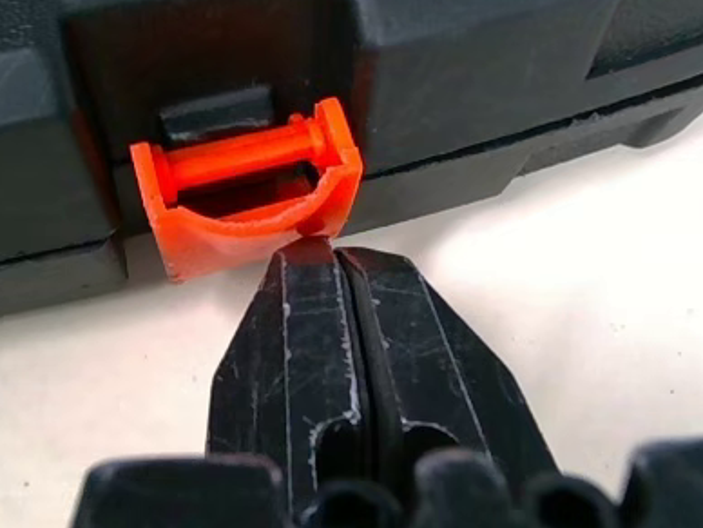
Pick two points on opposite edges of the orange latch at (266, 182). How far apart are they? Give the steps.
True size ≈ 2.8 cm
Edge pixels: (146, 215), (360, 158)
Apparent size = √((360 - 146)² + (215 - 158)²) = 221 px
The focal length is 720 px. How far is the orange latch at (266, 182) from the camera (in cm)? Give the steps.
Depth = focal length · true size / apparent size = 720 · 2.8 / 221 = 9.1 cm
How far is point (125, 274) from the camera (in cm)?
12.1
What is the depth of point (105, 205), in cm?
10.0
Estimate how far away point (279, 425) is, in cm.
6.4
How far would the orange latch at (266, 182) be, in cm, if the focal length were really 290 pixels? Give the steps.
Depth = focal length · true size / apparent size = 290 · 2.8 / 221 = 3.7 cm
